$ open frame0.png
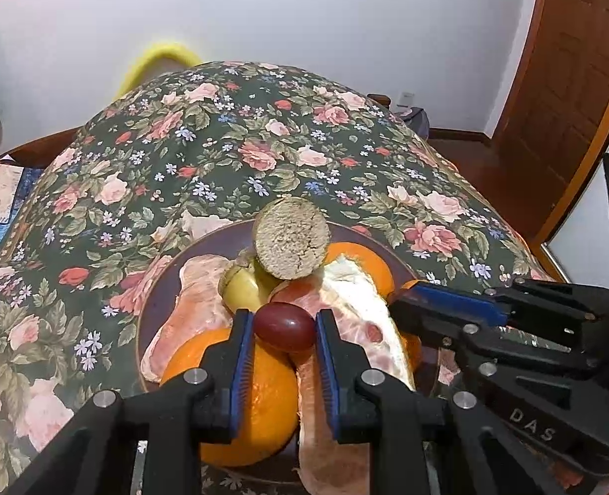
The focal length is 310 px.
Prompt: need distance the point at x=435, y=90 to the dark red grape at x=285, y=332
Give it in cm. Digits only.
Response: 192.3

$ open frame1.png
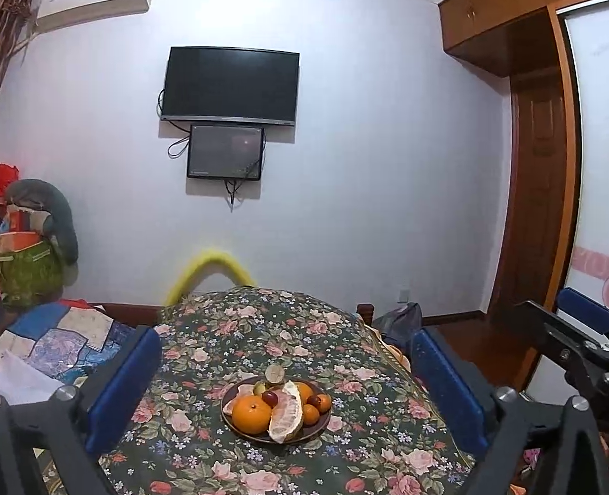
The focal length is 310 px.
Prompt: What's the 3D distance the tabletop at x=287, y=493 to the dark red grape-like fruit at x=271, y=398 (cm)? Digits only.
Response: 16.4

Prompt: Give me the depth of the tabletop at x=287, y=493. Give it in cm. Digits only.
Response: 31.3

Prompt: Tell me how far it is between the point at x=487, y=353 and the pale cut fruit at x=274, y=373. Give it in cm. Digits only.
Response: 196.8

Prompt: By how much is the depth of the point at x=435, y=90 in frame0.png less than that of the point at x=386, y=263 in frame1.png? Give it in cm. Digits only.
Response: 40.8

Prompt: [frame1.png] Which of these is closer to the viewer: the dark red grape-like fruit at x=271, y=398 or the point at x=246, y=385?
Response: dark red grape-like fruit at x=271, y=398

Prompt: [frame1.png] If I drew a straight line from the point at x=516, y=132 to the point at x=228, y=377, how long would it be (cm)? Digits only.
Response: 249.7

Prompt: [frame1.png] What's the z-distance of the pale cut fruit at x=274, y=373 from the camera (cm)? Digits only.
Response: 47.9

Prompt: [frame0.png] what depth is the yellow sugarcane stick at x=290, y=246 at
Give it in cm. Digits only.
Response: 12.8

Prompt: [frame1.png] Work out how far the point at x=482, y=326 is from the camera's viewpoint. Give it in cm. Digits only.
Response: 217.7

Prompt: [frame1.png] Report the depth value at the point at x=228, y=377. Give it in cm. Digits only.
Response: 60.3

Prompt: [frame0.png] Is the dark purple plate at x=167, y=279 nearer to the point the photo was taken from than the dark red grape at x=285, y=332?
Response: No

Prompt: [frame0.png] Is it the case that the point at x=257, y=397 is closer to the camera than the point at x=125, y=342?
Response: Yes

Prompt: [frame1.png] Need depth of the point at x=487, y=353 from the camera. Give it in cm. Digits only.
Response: 179.5

